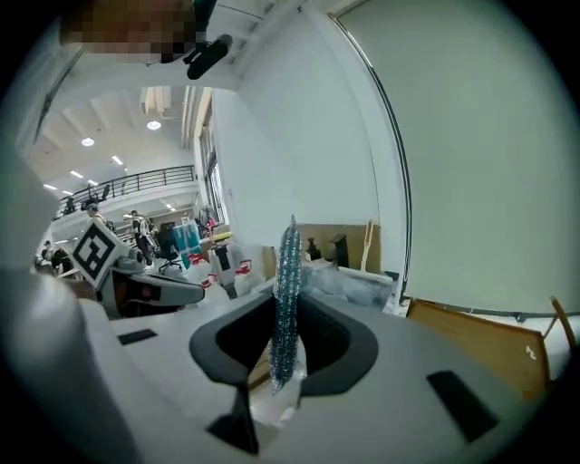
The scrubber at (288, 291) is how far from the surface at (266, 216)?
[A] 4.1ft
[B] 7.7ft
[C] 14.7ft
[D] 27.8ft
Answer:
A
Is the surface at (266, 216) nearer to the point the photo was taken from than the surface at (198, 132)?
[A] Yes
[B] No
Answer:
A
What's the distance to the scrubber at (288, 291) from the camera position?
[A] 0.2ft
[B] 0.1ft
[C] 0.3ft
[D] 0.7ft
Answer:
C
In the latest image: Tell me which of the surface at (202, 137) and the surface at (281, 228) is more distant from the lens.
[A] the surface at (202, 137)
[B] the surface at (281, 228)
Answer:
A
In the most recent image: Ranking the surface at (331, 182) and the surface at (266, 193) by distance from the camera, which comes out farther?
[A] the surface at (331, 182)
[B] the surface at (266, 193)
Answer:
B
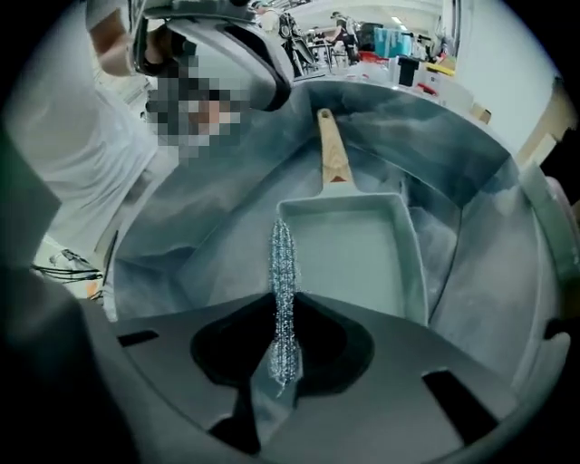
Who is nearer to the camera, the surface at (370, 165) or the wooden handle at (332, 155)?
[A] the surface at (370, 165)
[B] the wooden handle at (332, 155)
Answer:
B
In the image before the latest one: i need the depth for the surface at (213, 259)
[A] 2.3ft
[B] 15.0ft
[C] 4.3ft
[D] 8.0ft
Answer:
C
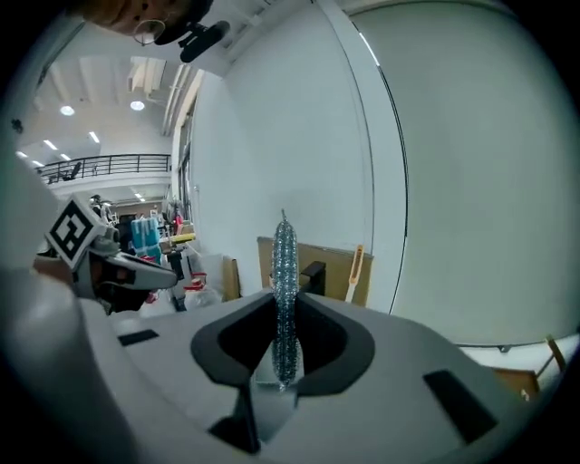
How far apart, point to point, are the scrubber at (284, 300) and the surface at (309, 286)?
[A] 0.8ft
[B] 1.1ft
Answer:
B
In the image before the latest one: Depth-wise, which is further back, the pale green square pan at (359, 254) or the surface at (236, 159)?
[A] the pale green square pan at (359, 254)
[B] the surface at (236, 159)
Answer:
B
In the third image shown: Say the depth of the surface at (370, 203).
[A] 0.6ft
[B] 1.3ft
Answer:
B
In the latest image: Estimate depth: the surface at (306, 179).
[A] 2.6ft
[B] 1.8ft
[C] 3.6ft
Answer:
B
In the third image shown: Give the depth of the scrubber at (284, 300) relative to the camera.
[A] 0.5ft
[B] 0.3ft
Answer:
B
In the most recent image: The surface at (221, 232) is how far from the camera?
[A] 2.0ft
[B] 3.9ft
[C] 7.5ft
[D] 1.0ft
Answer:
B
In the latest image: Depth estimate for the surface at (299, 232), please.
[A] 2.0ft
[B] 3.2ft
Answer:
A
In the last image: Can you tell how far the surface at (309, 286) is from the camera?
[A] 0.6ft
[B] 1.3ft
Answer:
B
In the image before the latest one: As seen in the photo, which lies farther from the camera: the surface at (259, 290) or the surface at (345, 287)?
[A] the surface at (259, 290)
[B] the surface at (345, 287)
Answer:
A
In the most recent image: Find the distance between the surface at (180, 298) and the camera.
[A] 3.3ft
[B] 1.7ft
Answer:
A
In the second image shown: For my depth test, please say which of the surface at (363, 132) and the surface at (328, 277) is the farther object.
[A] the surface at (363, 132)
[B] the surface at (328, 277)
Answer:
A
